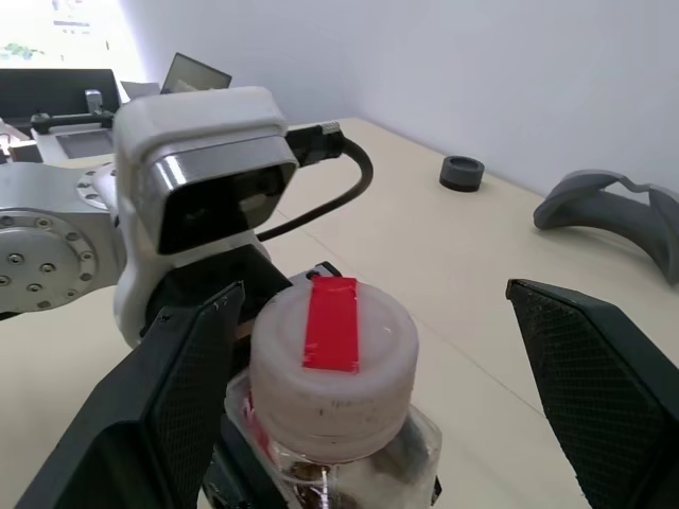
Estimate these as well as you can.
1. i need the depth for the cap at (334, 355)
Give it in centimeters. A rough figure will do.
The cap at (334, 355) sits about 9 centimeters away.
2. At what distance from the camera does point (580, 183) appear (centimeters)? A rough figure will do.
Somewhere near 48 centimeters.
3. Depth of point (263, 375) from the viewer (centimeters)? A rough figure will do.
About 9 centimeters.
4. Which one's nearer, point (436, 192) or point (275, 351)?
It looks like point (275, 351) is nearer.
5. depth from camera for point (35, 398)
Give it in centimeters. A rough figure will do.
Around 28 centimeters.
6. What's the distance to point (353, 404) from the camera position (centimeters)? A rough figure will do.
I'd estimate 9 centimeters.
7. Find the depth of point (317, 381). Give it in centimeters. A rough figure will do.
Around 9 centimeters.
